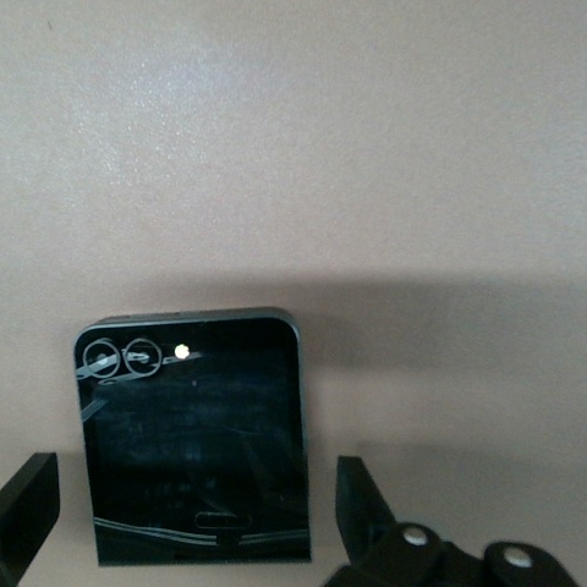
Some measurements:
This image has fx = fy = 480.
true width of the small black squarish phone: 7.0 centimeters
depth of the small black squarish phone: 14.8 centimeters
